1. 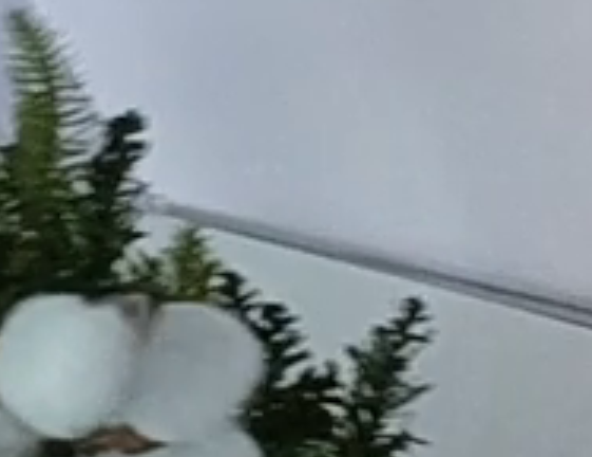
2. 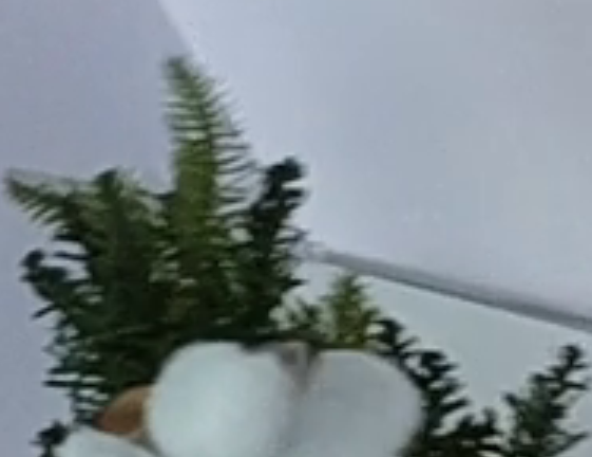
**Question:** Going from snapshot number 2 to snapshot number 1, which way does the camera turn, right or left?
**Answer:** right

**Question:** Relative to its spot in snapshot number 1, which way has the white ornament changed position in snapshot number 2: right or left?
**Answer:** right

